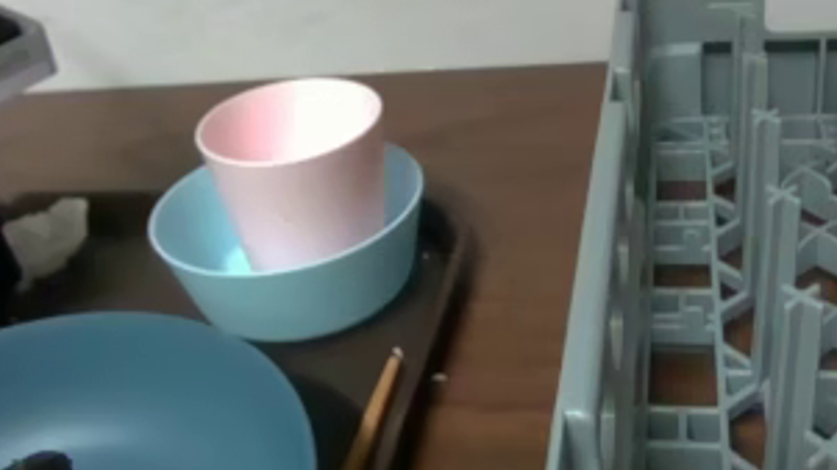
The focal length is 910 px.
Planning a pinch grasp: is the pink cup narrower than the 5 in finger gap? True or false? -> true
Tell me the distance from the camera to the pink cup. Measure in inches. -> 13.5 in
